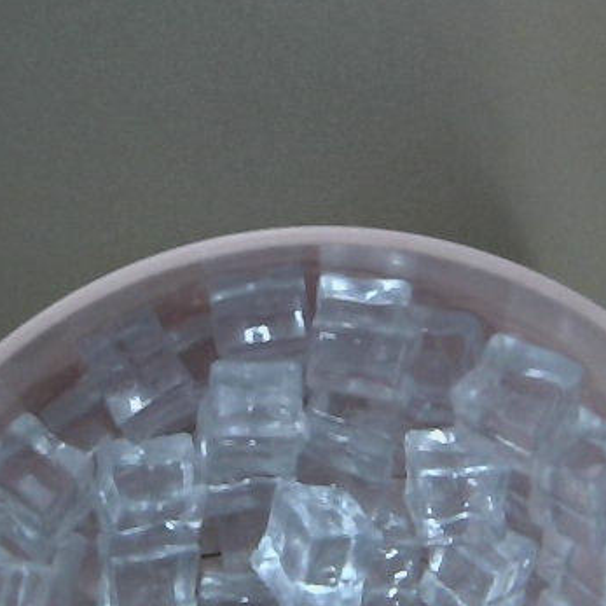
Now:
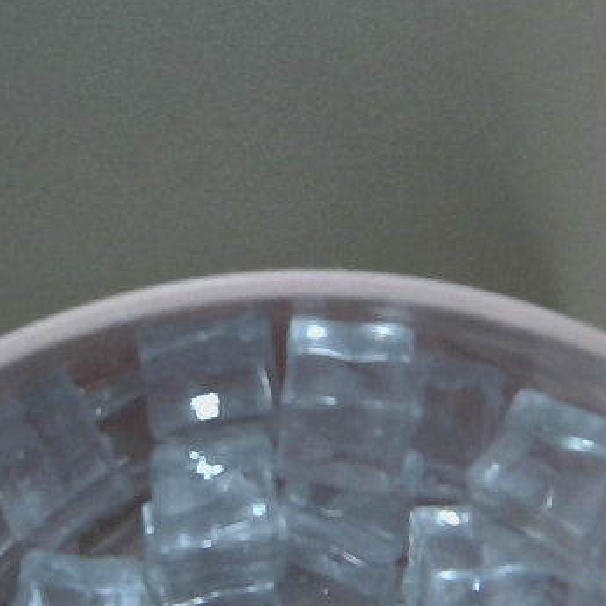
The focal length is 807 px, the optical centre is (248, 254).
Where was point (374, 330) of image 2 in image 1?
[383, 284]
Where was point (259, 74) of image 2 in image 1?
[296, 93]
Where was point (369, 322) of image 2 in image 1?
[379, 278]
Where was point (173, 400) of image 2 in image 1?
[231, 330]
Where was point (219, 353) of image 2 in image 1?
[266, 295]
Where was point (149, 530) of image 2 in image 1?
[206, 426]
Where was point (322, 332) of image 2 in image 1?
[343, 286]
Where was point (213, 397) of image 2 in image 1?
[261, 328]
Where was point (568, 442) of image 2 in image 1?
[528, 372]
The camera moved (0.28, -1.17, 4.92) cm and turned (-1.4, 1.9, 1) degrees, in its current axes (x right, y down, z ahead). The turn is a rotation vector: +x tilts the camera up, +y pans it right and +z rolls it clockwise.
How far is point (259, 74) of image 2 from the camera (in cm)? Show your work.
Match in image 1: (296, 93)
Lens distortion: small
Without the rotation = (296, 93) rotated by (1.4, -1.9, -1) degrees = (266, 72)
Shift in x = 266 - 259 = 7 px, too small to triangulate
Depth by eye ≈ 20.4 cm
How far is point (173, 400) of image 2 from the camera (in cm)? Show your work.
Match in image 1: (231, 330)
Lens distortion: small
Without the rotation = (231, 330) rotated by (1.4, -1.9, -1) degrees = (205, 311)
Shift in y = 311 - 400 = -89 px
Pixels from centre = 311 - 254 = 57 px
Depth = (focal length × move down - pixels from centre × move ahead) / shift = (807 × (-1.17) - 57 × 4.92) / (-89) = (-944.19 - 280.44) / (-89) = -1224.63 / (-89) = 13.8 cm
